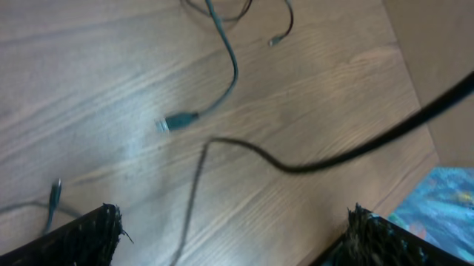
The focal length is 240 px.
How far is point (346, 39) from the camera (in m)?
0.650
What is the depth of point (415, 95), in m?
0.776
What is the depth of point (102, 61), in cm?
37.5
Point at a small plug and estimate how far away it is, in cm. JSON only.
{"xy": [178, 121], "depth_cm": 41.9}
